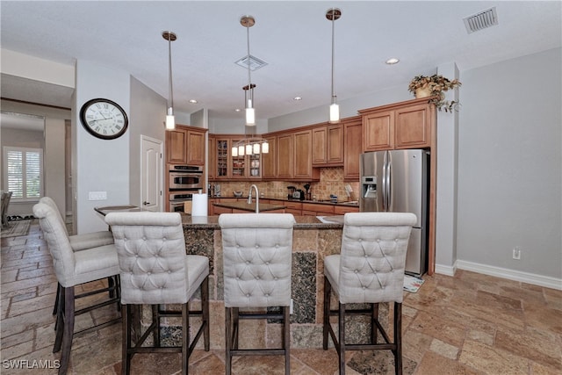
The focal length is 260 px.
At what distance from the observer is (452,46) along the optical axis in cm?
298

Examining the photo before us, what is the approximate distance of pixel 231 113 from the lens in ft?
19.5

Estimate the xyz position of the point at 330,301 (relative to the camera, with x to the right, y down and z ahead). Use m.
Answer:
(0.38, 0.88, 1.99)

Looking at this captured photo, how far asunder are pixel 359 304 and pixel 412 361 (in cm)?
49

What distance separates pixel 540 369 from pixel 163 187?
5100mm

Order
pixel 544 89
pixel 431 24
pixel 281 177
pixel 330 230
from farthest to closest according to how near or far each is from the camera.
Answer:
pixel 281 177, pixel 544 89, pixel 431 24, pixel 330 230

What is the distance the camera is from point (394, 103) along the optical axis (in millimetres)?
3969

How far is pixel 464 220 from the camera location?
3.69m

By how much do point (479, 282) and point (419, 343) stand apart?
1851mm

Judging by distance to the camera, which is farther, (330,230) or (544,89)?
(544,89)

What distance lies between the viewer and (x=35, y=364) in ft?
5.90

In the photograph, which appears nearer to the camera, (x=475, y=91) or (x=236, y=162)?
(x=475, y=91)

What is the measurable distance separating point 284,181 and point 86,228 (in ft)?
12.8

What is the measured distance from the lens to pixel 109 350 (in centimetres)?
194

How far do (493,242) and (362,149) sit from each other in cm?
222

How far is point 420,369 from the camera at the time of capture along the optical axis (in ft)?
5.81

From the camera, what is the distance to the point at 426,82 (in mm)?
3439

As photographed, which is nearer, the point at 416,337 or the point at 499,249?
the point at 416,337

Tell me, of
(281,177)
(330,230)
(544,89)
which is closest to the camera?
(330,230)

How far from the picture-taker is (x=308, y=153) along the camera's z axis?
535 centimetres

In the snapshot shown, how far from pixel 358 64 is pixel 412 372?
3367 millimetres

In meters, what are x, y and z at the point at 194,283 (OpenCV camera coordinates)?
(-0.55, 0.61, 1.64)

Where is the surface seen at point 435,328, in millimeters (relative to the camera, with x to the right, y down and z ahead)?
(1346, 1227, 2250)
